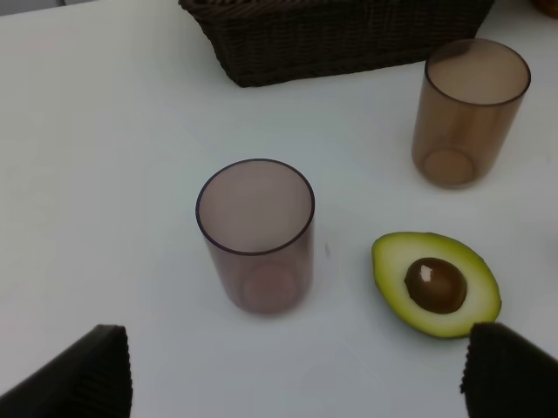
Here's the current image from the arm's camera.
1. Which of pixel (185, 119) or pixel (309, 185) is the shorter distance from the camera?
pixel (309, 185)
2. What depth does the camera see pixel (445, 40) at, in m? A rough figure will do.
roughly 0.50 meters
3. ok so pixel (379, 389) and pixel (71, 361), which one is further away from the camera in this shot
pixel (379, 389)
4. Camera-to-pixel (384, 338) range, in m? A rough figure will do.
roughly 0.37 meters
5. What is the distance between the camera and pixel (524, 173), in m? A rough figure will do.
roughly 0.44 meters
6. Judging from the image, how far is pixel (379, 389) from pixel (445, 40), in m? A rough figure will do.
roughly 0.33 meters
